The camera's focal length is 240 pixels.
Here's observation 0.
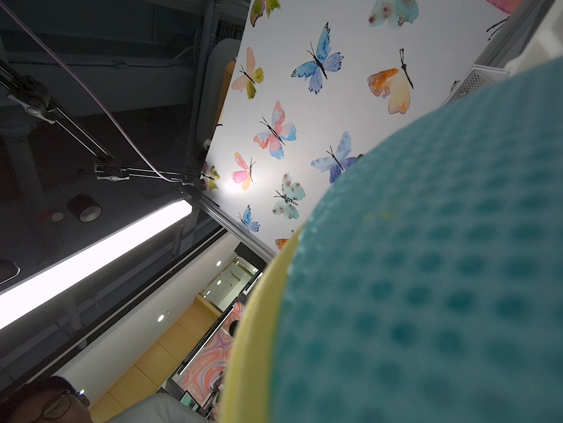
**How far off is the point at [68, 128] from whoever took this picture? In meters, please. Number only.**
0.592

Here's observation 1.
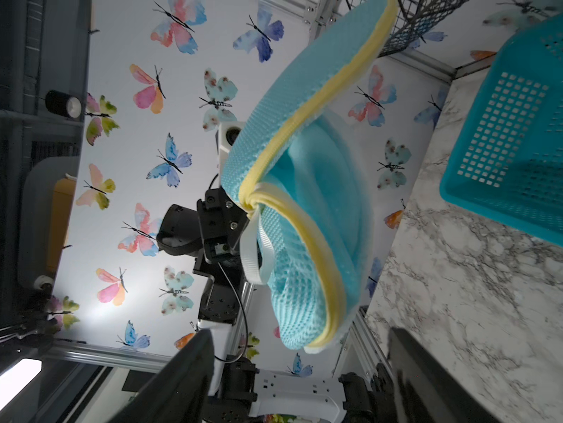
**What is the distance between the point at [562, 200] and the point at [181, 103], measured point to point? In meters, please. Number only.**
0.804

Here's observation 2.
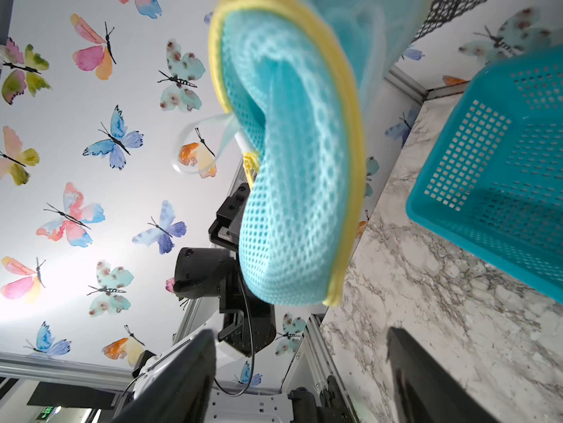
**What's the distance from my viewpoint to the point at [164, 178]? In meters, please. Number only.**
0.643

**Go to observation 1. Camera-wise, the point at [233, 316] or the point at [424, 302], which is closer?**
point at [233, 316]

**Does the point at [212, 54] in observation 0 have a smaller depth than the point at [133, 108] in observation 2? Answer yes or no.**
no

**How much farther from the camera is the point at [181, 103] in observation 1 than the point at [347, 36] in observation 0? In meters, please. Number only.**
0.131

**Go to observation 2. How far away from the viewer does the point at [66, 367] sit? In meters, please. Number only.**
0.674

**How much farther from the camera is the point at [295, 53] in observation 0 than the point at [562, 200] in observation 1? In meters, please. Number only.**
0.285

